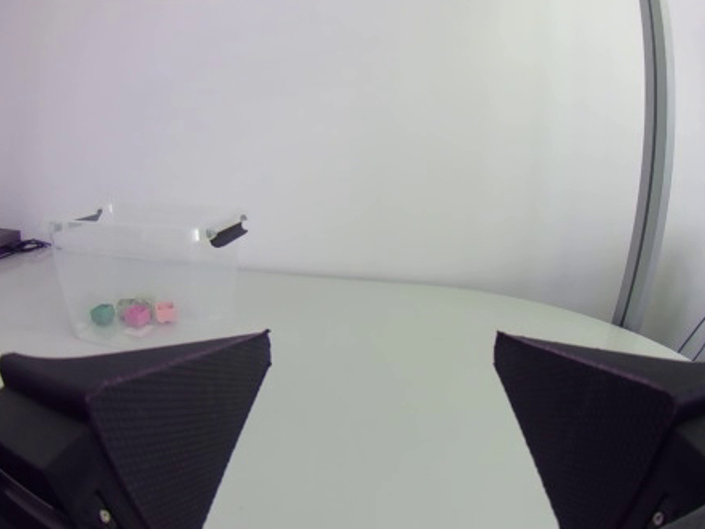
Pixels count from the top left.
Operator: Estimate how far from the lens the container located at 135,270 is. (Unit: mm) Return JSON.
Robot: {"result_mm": 375}
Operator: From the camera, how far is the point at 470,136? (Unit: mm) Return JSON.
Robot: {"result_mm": 732}
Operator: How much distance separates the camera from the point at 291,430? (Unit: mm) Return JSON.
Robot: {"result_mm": 329}
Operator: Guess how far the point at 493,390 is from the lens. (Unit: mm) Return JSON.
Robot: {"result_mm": 403}
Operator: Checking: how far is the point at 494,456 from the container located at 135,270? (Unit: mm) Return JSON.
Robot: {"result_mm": 434}
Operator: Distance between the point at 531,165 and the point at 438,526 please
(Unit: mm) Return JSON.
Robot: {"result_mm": 759}
